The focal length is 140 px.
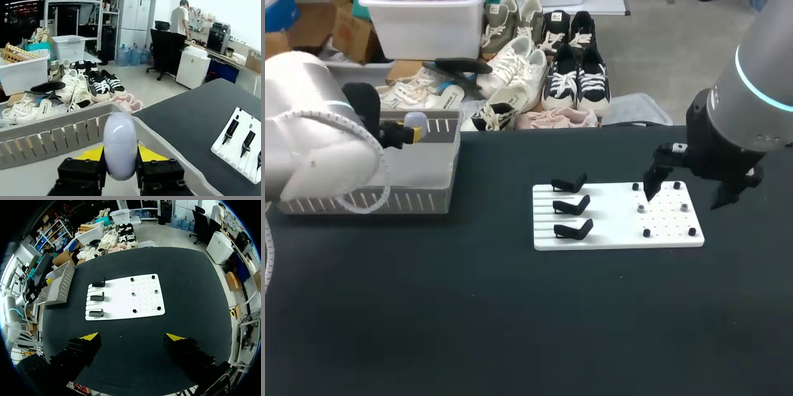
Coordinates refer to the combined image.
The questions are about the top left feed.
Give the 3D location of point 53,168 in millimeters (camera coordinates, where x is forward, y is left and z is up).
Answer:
(189, 125, -119)

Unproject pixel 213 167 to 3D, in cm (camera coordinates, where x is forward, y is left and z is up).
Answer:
(22.3, -16.6, -13.9)

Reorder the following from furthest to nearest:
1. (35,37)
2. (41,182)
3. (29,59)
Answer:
(35,37) → (29,59) → (41,182)

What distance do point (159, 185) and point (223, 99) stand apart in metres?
0.56

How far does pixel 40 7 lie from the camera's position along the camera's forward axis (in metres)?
2.24

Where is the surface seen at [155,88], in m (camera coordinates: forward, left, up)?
(2.318, -0.411, 0.159)

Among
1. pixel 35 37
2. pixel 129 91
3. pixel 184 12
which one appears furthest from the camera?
pixel 184 12

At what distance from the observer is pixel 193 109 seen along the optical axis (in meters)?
0.41

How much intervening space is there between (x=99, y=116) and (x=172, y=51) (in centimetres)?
237.2

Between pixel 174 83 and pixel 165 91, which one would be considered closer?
pixel 165 91

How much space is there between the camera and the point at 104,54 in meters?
3.01

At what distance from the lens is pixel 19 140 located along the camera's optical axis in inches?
6.17

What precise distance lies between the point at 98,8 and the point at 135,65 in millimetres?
1606

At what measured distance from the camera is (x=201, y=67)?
212.6cm

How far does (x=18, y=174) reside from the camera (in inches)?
6.02

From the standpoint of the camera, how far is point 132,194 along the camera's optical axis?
0.18 m

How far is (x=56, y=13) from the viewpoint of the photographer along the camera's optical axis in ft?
6.68

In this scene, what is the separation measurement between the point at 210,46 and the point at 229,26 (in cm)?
63.5

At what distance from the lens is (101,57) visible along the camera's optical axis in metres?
2.96

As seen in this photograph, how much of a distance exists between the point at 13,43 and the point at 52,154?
3.29 metres

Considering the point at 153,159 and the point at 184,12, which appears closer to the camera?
the point at 153,159

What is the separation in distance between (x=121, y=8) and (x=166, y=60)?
163.8cm

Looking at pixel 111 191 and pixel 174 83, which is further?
pixel 174 83
